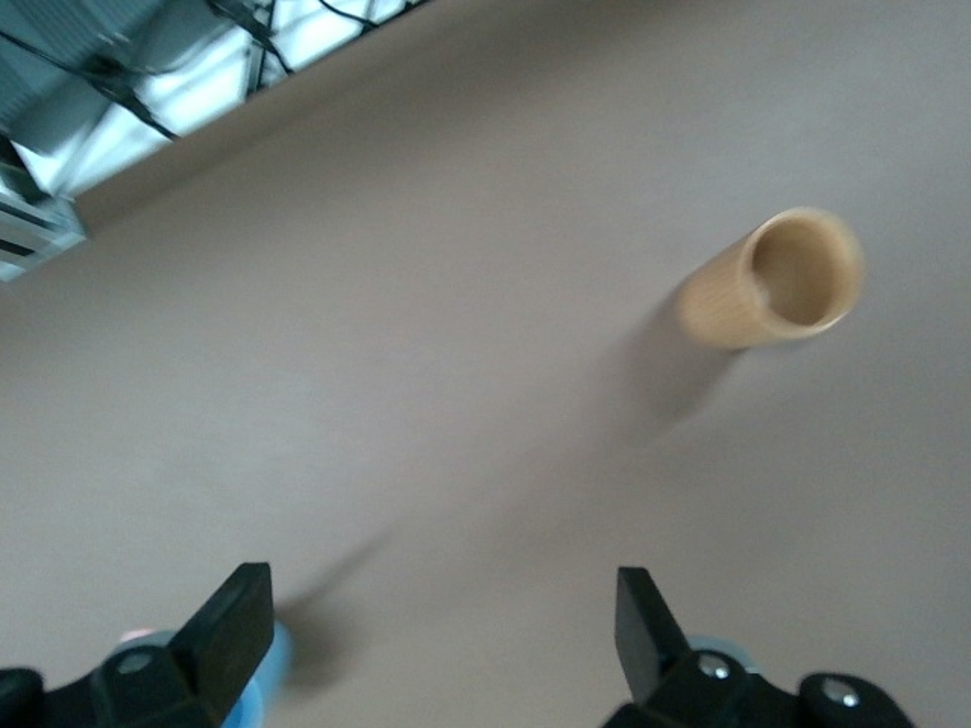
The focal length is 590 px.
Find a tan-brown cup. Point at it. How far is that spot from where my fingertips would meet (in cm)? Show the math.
Where the fingertips would meet: at (450, 580), depth: about 16.4 cm
Tan-brown cup: at (774, 281), depth: about 48.1 cm
Forward = object depth - fingertip depth = 48.1 - 16.4 = 31.7 cm
Right of the fingertips: about 24.5 cm
Down from the fingertips: about -13.0 cm
Total distance = sqrt(forward^2 + right^2 + down^2) = sqrt(31.7^2 + 24.5^2 + (-13.0)^2) = 42.1 cm
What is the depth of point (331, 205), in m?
0.51
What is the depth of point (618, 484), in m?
0.50
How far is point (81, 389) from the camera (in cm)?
50.0
